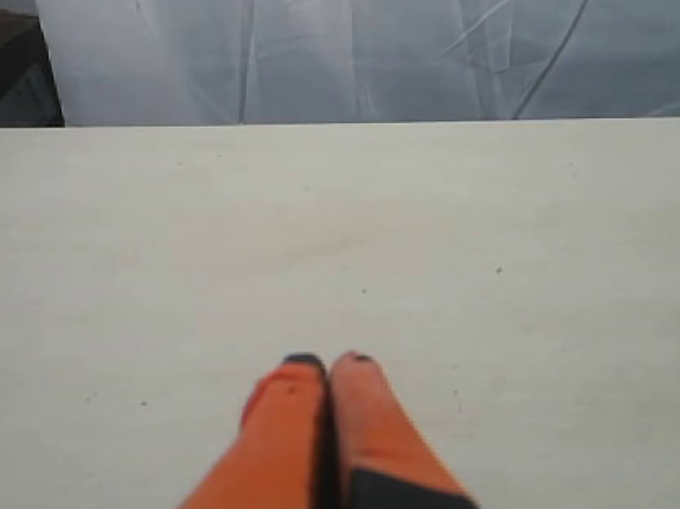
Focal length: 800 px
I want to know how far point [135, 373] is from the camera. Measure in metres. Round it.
0.42 m
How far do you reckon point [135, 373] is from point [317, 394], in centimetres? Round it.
33 cm
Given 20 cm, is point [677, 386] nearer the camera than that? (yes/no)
no
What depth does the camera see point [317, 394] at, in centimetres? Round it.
10 cm
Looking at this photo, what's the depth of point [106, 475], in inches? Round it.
14 in
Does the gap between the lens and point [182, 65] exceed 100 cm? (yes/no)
no
